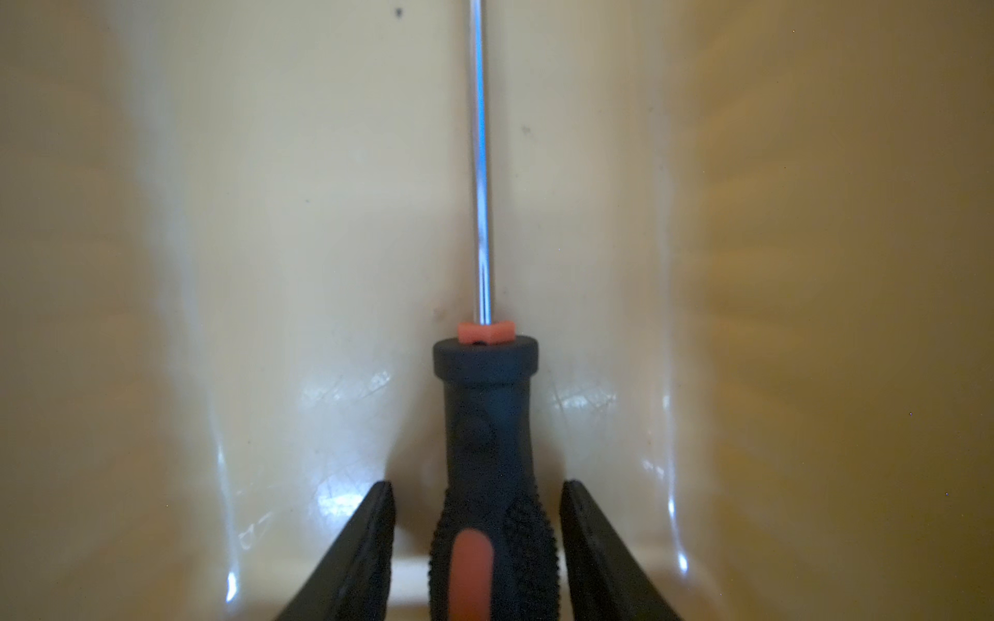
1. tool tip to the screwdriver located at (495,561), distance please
0.7 inches
